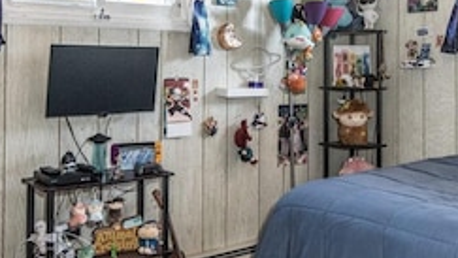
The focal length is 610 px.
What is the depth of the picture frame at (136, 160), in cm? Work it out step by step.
Edges: (111, 157), (156, 157)
Physical size ≈ 23.6 cm
Size in pixels = 156 - 111 = 45 px
Distance from the camera = focal length × physical size / size in pixels = 610 × 23.6 / 45 = 319.9 cm
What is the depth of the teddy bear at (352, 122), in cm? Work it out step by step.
Edges: (352, 97), (352, 146)
Physical size ≈ 32.1 cm
Size in pixels = 146 - 97 = 49 px
Distance from the camera = focal length × physical size / size in pixels = 610 × 32.1 / 49 = 399.6 cm
